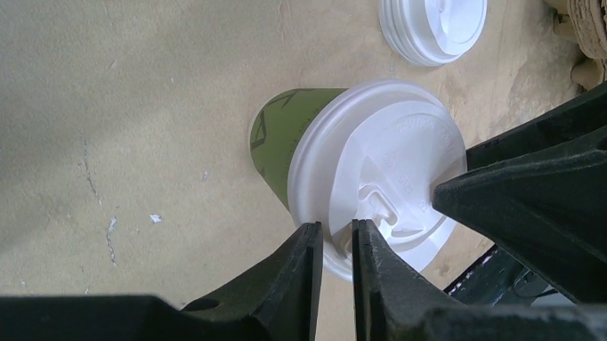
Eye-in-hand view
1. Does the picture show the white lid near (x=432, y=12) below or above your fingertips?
above
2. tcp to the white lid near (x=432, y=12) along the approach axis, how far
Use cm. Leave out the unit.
15.9
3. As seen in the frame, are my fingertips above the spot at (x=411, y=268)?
yes
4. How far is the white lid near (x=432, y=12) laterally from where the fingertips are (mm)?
56 right
